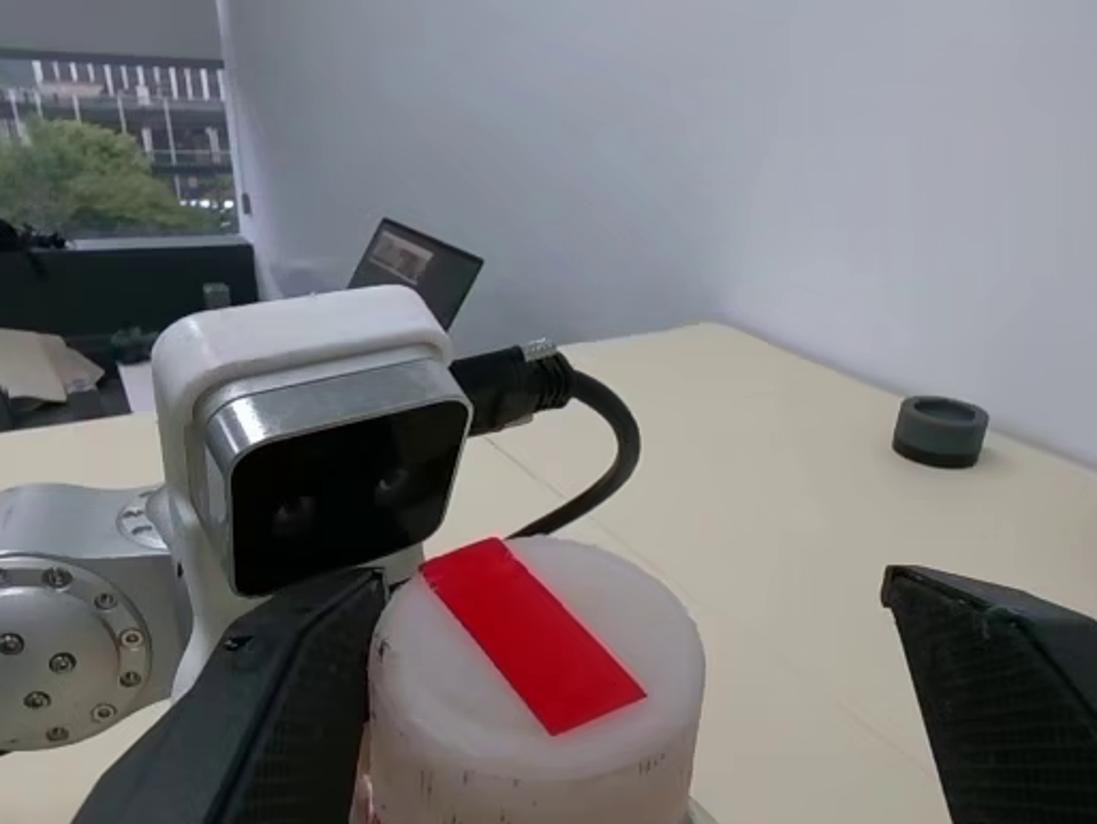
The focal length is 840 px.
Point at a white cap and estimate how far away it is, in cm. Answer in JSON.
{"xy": [527, 818], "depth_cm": 8.6}
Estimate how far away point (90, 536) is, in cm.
20.1
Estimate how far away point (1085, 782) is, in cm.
6.6
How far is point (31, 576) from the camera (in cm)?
19.1
